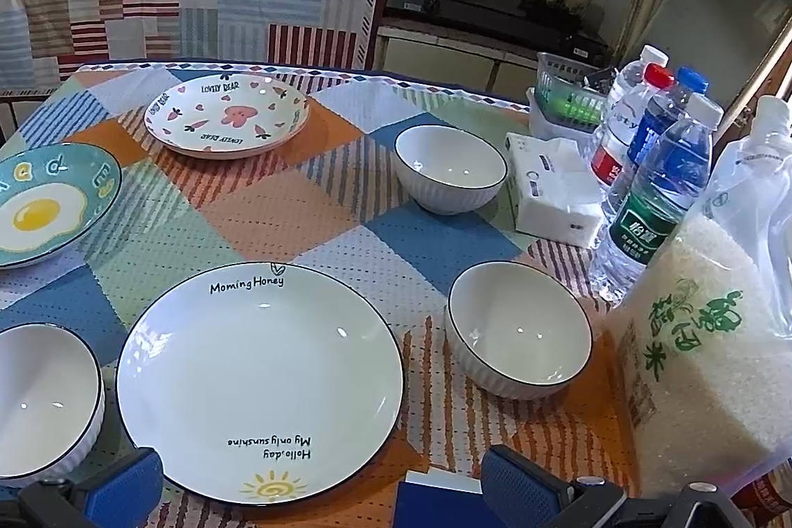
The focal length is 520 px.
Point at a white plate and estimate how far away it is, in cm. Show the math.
Position in the image: (259, 382)
Edge pixels: (119, 405), (401, 362)
Span in the image = √((401 - 119)² + (405 - 362)²) = 285 px
Real span ≈ 19.8 cm
Depth = focal length × real span / span in the image = 520 × 19.8 / 285 = 36.1 cm
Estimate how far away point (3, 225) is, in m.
0.460
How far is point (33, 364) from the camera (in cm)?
33.7
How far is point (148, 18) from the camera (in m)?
1.244
